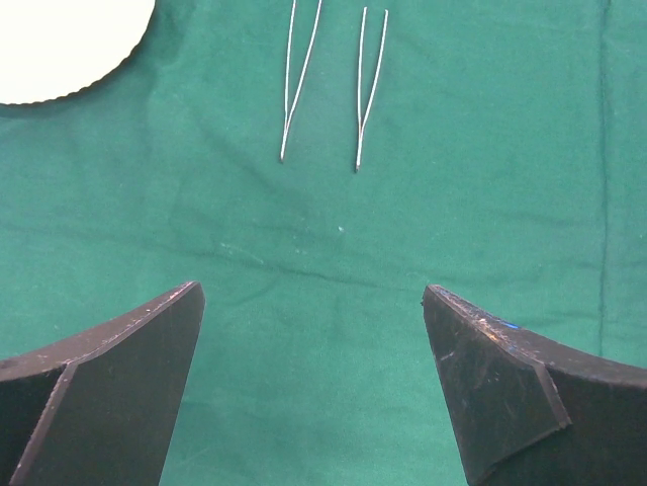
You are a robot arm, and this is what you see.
Q: Please compute the straight-line distance between the spot at (x=306, y=354) and the spot at (x=281, y=399). Report lengths in cm.
A: My estimate is 3.1 centimeters.
Q: From the camera, how far is the spot at (x=379, y=137)? Report lengths in cm.
A: 28.4 centimeters from the camera.
Q: Depth of the spot at (x=281, y=399) from the viewer? Report lengths in cm.
A: 24.8 centimeters from the camera.
